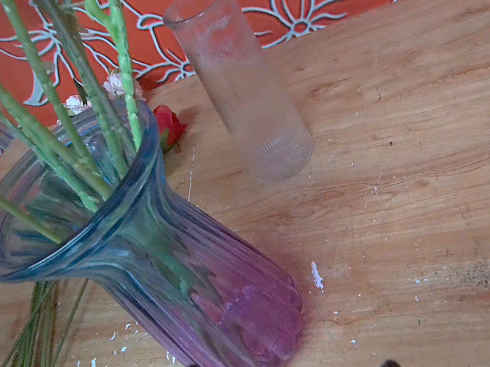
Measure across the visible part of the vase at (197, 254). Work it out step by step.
True size ≈ 22.1 cm
Opposite edges: (14, 166), (300, 303)
Size in pixels = √((300 − 14)² + (303 − 166)²) = 317 px
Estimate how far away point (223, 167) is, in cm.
48.2
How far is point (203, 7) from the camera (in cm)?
32.0
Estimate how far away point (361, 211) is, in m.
0.361
